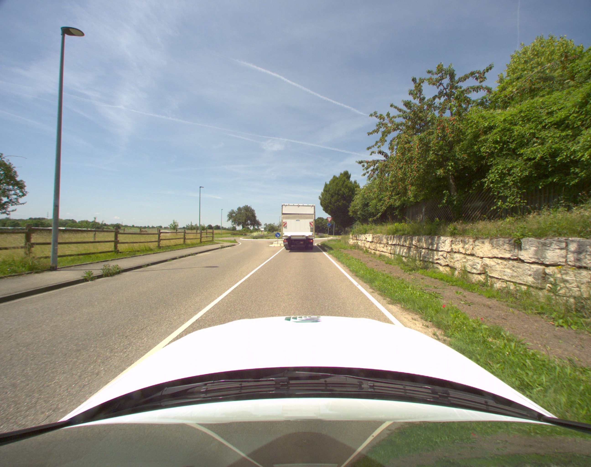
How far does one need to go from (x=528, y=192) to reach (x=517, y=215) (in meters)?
1.25

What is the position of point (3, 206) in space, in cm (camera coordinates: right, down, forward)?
(-2417, -203, 1804)

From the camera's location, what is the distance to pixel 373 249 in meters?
15.4

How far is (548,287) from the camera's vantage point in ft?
14.4

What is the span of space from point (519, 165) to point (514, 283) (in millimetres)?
3490

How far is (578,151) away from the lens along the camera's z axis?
5025 mm

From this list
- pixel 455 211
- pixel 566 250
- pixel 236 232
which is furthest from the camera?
pixel 236 232

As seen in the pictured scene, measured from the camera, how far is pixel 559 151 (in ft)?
18.2

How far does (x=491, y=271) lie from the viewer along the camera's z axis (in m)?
5.82

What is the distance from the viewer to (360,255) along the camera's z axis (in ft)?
46.6

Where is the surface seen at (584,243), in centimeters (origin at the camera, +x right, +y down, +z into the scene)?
(503, 20, 391)

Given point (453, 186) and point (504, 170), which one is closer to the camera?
point (504, 170)

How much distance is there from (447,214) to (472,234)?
4566 millimetres

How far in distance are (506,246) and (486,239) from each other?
60cm

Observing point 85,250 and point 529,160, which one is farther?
point 85,250

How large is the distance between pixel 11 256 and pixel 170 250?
8.46 metres

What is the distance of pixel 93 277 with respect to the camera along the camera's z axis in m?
6.91

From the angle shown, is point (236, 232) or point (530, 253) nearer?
point (530, 253)

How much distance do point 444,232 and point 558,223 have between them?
3506 millimetres

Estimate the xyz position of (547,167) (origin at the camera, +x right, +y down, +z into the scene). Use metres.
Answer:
(6.64, -1.70, 5.93)

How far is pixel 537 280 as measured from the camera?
4.63 m

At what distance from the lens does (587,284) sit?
3.80 m

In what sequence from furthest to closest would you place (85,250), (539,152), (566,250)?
(85,250), (539,152), (566,250)
